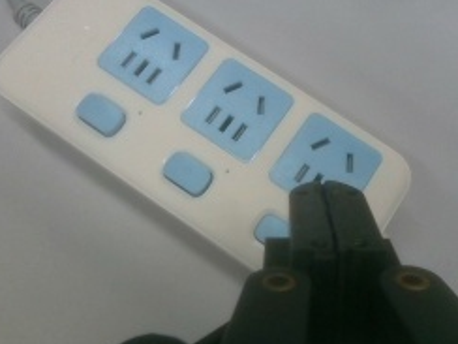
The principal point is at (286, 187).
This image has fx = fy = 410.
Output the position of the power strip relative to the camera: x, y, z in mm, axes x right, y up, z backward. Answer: (-34, 26, -161)
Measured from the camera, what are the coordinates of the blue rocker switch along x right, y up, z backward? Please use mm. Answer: (-37, 5, -155)
